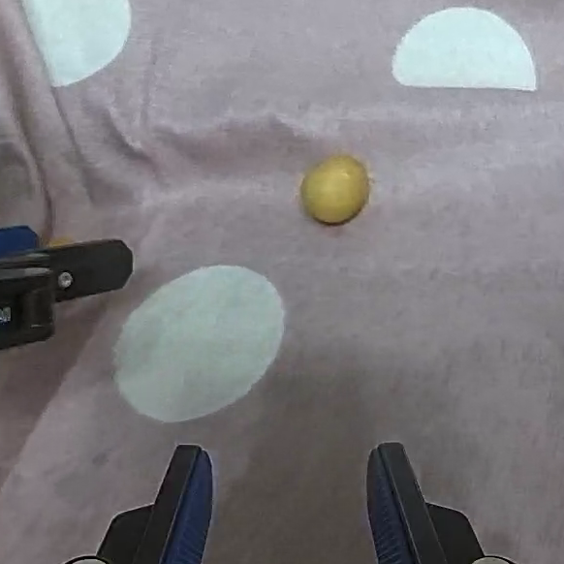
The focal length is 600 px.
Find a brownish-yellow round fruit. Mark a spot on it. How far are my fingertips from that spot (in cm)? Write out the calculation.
Where the fingertips would meet: pixel (298, 470), depth ≈ 12.9 cm
Brownish-yellow round fruit: pixel (337, 186), depth ≈ 22.7 cm
Ahead = object depth - fingertip depth = 22.7 - 12.9 = 9.8 cm
Right of the fingertips ≈ 1.6 cm
Down from the fingertips ≈ -8.3 cm
Total distance = √(ahead² + right² + down²) = √(9.8² + 1.6² + (-8.3)²) = 12.9 cm
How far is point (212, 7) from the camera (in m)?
0.268
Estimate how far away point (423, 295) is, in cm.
20.7
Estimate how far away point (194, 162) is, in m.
0.266
